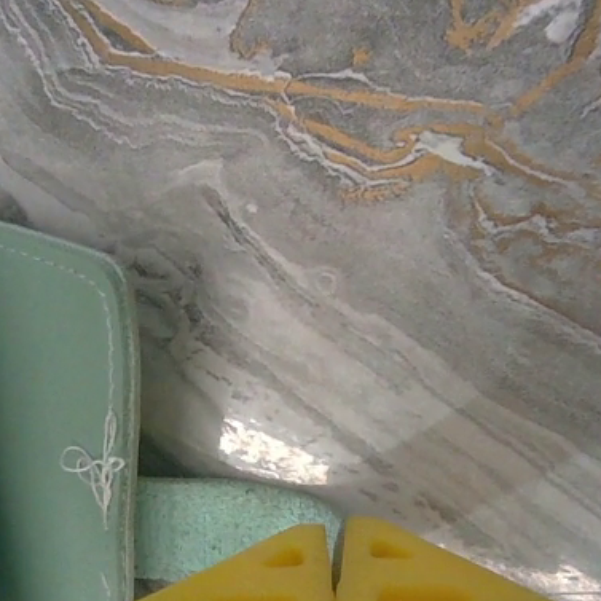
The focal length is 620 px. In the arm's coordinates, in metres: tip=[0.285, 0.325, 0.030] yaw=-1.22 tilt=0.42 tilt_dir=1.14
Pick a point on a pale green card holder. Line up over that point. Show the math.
Pale green card holder: at (23, 311)
Spot straight below the gripper: (358, 515)
Error right in the picture ≈ -0.052 m
Error up in the picture ≈ 0.036 m
Picture right, in the arm's axes = (cos(yaw), sin(yaw)) = (cos(-1.22), sin(-1.22)) = (0.344, -0.939)
Picture up, in the arm's axes = (-sin(yaw), cos(yaw)) = (0.939, 0.344)
Move = error right · picture right + error up · picture up = -0.052 · (0.344, -0.939) + 0.036 · (0.939, 0.344) = (0.016, 0.061) m
New position = tip + move = (0.285, 0.325) + (0.016, 0.061) = (0.301, 0.386) m
Distance to move = √(0.016² + 0.061²) = 0.063 m
Lined up before the move (within 0.02 m)? 0.063 ≥ 0.02, so no
